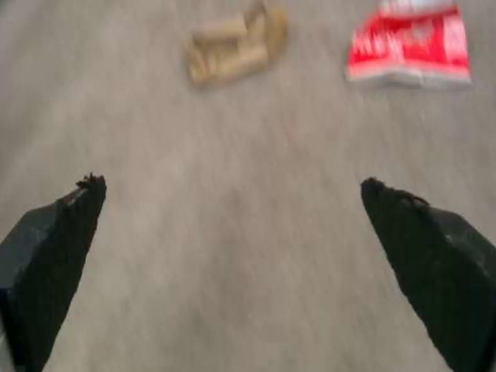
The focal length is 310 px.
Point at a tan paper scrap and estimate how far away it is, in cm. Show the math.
Location: (235, 44)
Endpoints: (187, 69), (287, 21)
Size in the image = √((287 - 187)² + (69 - 21)²) = 111 px
Physical size ≈ 18.3 cm
Distance from the camera = focal length · physical size / size in the image = 310 · 18.3 / 111 = 51.1 cm
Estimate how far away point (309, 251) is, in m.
0.39
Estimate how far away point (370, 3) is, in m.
0.53
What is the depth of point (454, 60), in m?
0.44
